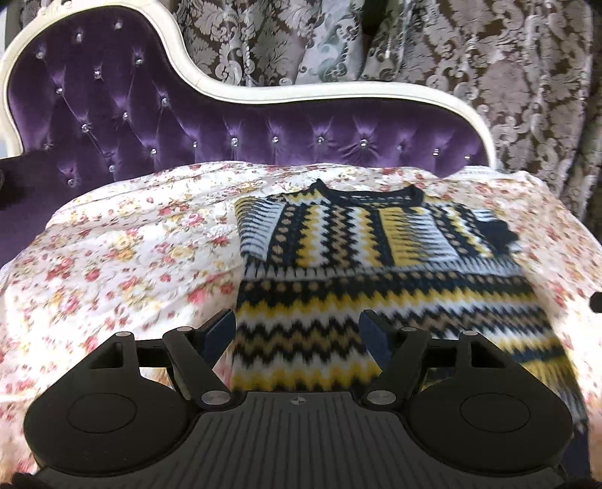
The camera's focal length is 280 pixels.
* **more distant: the point at [350, 239] or the point at [156, 165]:** point at [156, 165]
* **the floral-print bedspread @ [124, 256] vs the point at [112, 354] depth delta (centimetres):** 24.6
* **the point at [249, 33] to the point at [171, 474] depth separation (centimetres):** 47.4
* **camera-to-point at [168, 119] distance (centimetres):** 51.3
* **the point at [142, 127] depth (centimetres):** 50.0
* **direct distance the floral-print bedspread @ [124, 256]–the point at [168, 119] (centimetres):** 35.2
* **the point at [112, 354] → the point at [156, 165] length (centimetres):** 58.7
